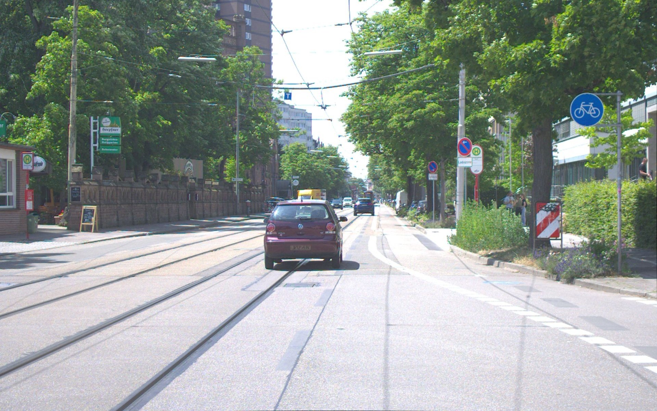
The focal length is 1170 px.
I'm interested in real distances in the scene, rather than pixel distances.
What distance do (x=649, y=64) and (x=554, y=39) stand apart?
1.96 m

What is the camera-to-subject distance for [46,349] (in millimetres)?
11991

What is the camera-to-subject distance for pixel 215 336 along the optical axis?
13245 millimetres

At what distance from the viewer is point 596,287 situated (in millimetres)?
20044

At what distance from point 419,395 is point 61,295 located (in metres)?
11.1

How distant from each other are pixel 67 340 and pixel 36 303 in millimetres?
4993

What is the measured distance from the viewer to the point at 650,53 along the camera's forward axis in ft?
69.9

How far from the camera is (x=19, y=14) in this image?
64.5m

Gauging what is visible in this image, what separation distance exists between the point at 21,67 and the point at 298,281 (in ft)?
154

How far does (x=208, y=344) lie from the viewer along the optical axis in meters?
12.5

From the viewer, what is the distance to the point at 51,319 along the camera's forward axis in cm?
1512

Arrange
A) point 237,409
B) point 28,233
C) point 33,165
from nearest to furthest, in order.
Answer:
1. point 237,409
2. point 33,165
3. point 28,233

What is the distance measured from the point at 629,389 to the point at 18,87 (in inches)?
2202

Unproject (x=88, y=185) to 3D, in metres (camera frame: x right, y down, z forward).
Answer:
(-10.29, -0.66, 50.67)

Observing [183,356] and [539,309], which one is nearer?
[183,356]

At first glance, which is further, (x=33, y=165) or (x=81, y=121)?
(x=81, y=121)

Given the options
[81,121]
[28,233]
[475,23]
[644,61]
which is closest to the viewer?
[644,61]

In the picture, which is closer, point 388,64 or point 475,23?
point 475,23

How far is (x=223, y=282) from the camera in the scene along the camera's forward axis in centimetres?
2193

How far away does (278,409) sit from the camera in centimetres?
847

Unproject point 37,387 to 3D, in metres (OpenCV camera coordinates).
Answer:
(-2.35, 1.50, 9.51)

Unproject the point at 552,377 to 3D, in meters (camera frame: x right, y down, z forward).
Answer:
(1.89, 1.46, 9.79)

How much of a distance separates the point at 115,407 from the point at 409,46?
2234 inches
